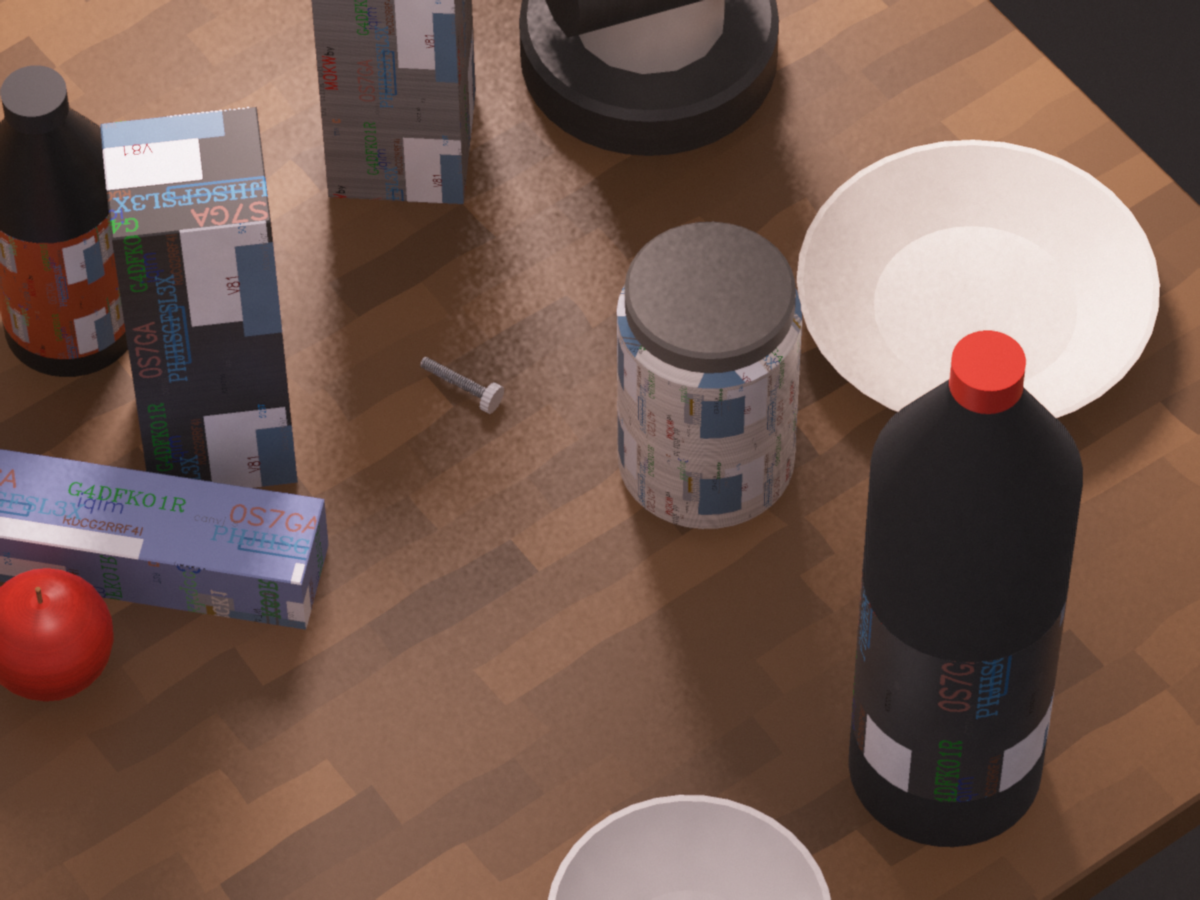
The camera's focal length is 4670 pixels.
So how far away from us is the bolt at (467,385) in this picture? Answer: About 223 cm.
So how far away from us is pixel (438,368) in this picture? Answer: About 223 cm.
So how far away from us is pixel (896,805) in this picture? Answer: About 208 cm.
